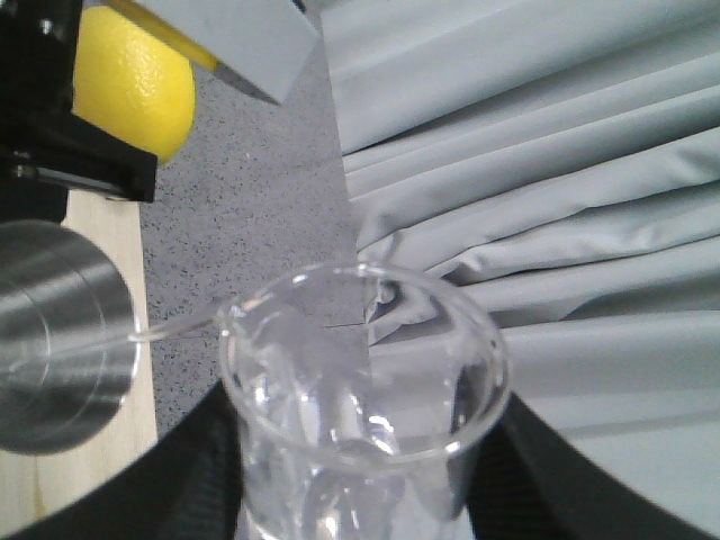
[request] What's the z-distance of the spot at [282, 123] from the camera?
[reply] Approx. 54.8 centimeters.
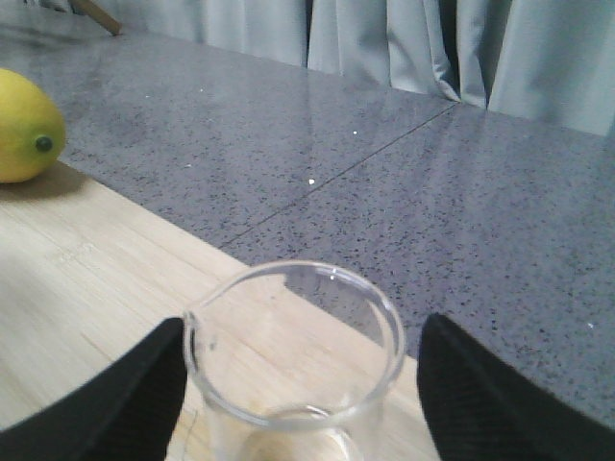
[request] What's the z-distance of the spot at [273, 180] from the camera?
[reply] Approx. 33.3 centimeters.
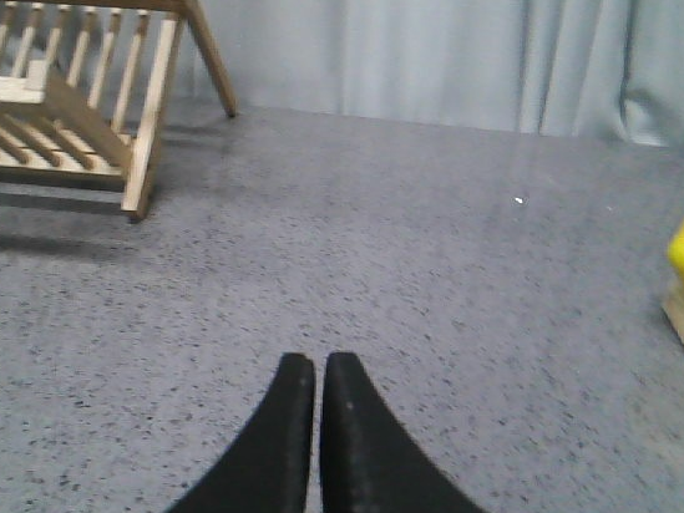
[request] What's the z-distance of the spot at [161, 47] from the camera?
[reply] Approx. 46.0 centimeters.
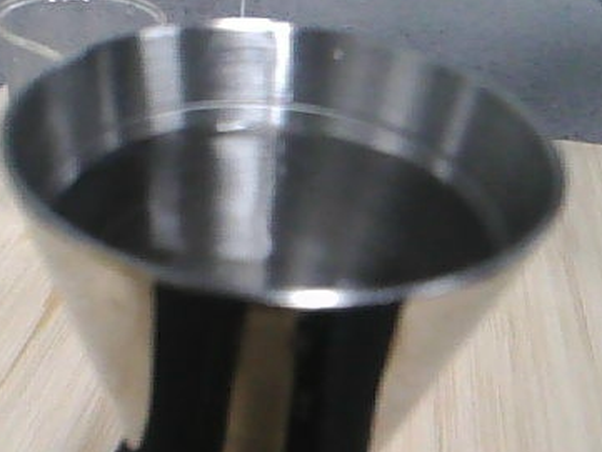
[request] What's the z-distance of the spot at [239, 281] from the camera?
[reply] Approx. 10.3 centimeters.
